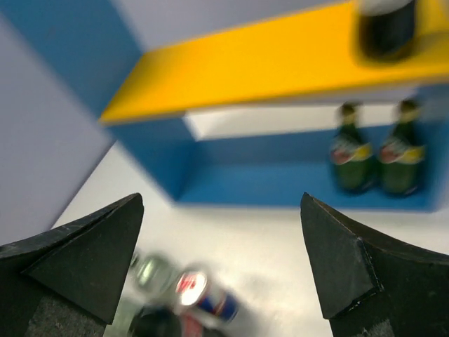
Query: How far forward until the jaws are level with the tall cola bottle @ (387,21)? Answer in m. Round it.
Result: 0.20 m
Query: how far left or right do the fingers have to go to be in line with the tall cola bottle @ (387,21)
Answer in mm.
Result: 156 mm to the right
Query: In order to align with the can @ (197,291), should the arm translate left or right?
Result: Left
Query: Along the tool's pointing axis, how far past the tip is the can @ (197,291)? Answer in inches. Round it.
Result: 1 in
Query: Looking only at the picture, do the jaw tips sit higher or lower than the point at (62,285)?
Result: Higher
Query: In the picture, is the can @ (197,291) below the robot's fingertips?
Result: Yes
